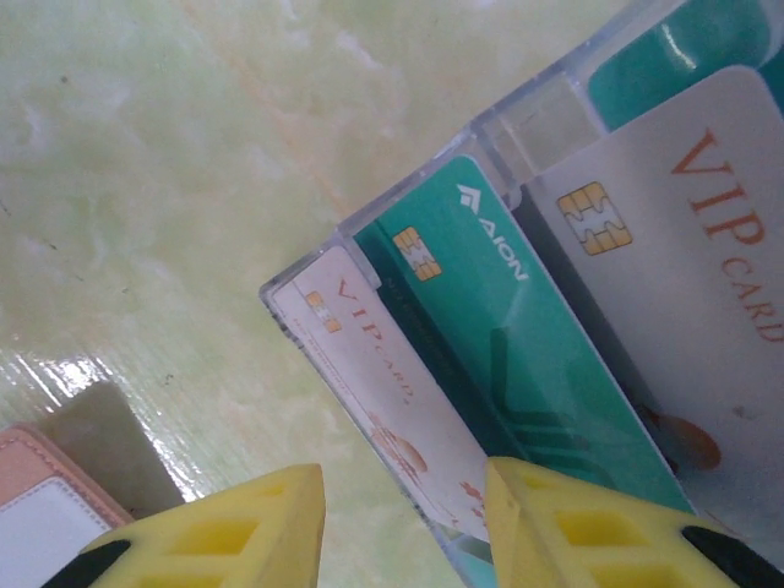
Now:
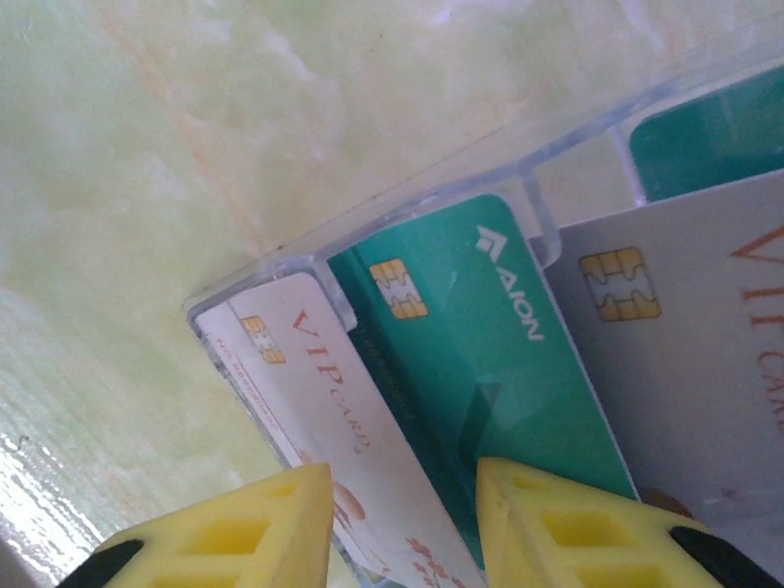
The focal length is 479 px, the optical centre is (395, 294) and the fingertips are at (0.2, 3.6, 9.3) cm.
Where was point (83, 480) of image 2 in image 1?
[212, 413]
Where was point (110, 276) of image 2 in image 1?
[227, 245]
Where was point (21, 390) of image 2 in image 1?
[166, 337]
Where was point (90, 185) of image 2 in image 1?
[210, 173]
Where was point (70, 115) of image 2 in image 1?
[194, 121]
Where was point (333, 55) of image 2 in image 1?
[395, 45]
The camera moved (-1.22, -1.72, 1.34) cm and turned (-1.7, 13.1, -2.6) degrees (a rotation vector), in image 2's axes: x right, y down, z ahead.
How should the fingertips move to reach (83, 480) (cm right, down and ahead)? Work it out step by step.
Same point in image 1: (212, 413)
Lens distortion: small
Corrected for the turn = (212, 413) rotated by (1.7, -13.1, 2.6) degrees = (68, 400)
Shift in y = 400 - 480 = -80 px
Pixels from centre = 400 - 294 = 106 px
Depth = (focal length · move down - pixels from centre · move ahead) / shift = (479 · (-1.72) - 106 · 1.34) / (-80) = (-823.88 - 142.04) / (-80) = -965.92 / (-80) = 12.1 cm
Right of the camera ≈ -8.0 cm
Down from the camera ≈ 4.8 cm
From the fingertips = (right, down, depth) - fingertips = (-8.0, 4.8, 12.1) - (0.2, 3.6, 9.3) = (-8.2, 1.2, 2.8) cm
Would the fingertips close on that exact spot? no
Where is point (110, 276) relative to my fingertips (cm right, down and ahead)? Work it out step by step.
Same point in image 1: (227, 245)
Lens distortion: small
Corrected for the turn = (227, 245) rotated by (1.7, -13.1, 2.6) degrees = (93, 213)
Shift in y = 213 - 276 = -63 px
Pixels from centre = 213 - 294 = -81 px
Depth = (focal length · move down - pixels from centre · move ahead) / shift = (479 · (-1.72) - (-81) · 1.34) / (-63) = (-823.88 - (-108.54)) / (-63) = -715.34 / (-63) = 11.4 cm
Right of the camera = (x - centre x) · depth / focal length = (110 - 395) · 11.4 / 479 = -6.8 cm
Down from the camera = (y - centre y) · depth / focal length = (276 - 294) · 11.4 / 479 = -0.4 cm
From the fingertips = (right, down, depth) - fingertips = (-6.8, -0.4, 11.4) - (0.2, 3.6, 9.3) = (-7.0, -4.0, 2.1) cm
Would the fingertips close on that exact spot? no
